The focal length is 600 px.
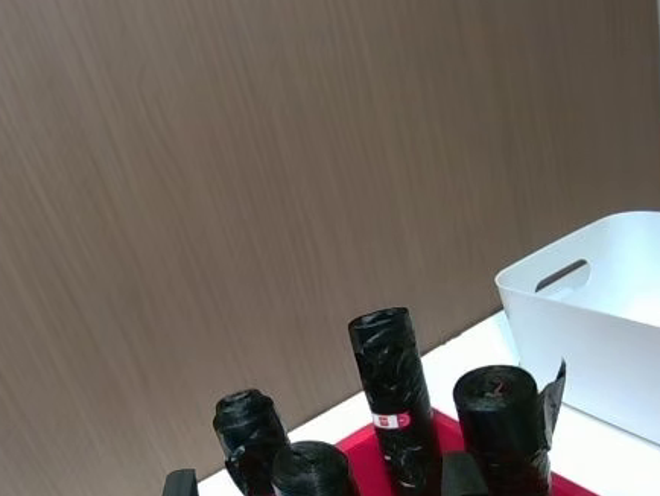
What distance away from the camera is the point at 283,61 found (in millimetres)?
572

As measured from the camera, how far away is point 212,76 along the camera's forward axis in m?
0.540

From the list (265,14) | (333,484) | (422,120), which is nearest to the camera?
(333,484)

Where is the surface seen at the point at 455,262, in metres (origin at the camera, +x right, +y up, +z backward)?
(0.146, -0.018, -0.710)

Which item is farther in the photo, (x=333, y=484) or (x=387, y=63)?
(x=387, y=63)

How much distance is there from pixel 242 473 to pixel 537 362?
315 mm

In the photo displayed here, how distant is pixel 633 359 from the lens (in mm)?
450

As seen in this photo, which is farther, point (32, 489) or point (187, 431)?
point (187, 431)

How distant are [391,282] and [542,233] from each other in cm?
23.3

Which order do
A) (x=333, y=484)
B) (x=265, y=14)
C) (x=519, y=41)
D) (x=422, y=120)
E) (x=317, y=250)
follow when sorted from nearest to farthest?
(x=333, y=484)
(x=265, y=14)
(x=317, y=250)
(x=422, y=120)
(x=519, y=41)

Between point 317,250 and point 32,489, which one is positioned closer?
point 32,489

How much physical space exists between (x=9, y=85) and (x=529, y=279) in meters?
0.489

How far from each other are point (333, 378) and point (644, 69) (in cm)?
57.8

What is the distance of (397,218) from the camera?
25.98 inches

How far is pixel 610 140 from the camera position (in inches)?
31.88

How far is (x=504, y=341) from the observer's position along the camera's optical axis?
2.258 ft

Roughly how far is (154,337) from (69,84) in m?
0.229

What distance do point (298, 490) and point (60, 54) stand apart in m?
0.392

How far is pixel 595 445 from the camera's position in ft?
1.612

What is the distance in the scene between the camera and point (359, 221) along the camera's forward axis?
637 mm

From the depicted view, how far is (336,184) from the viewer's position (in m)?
0.618

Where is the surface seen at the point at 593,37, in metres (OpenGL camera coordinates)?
(0.322, 0.257, -0.764)

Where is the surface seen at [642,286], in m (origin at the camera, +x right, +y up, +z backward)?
(0.327, -0.041, -0.642)
